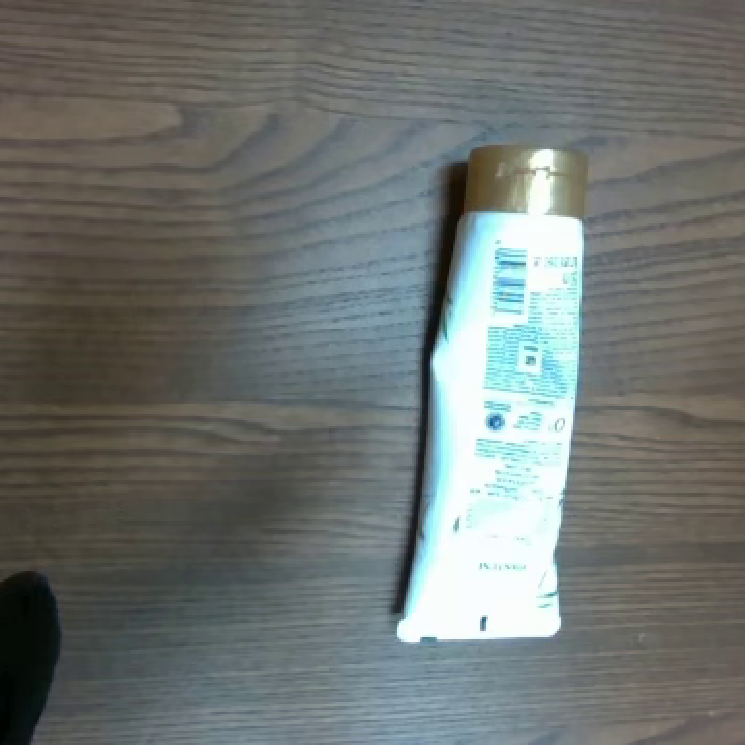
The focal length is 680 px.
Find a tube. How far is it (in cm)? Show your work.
Location: (481, 597)
Edges: (478, 637), (513, 146)
Apparent size = √((513 − 478)² + (637 − 146)²) = 492 px
Actual size ≈ 20.5 cm
Distance = focal length × actual size ÷ apparent size = 680 × 20.5 ÷ 492 = 28.3 cm
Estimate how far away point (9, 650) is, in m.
0.085
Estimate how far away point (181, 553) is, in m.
0.286
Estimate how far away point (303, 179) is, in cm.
28.1
